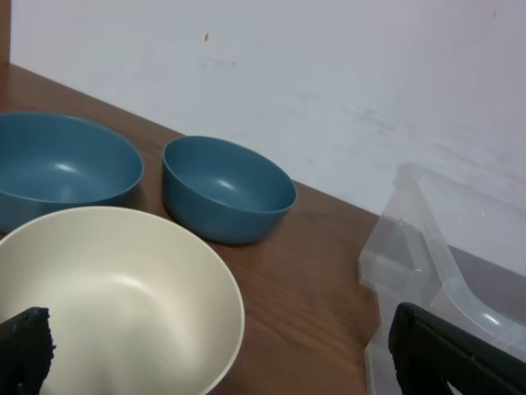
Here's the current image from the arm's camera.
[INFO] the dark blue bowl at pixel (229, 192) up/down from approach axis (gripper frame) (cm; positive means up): -13.8
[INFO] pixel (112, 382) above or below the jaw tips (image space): below
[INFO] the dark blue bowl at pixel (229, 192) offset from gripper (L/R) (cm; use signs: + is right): 2.1
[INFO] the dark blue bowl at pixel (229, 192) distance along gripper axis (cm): 37.5
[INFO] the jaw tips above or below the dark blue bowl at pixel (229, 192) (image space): below
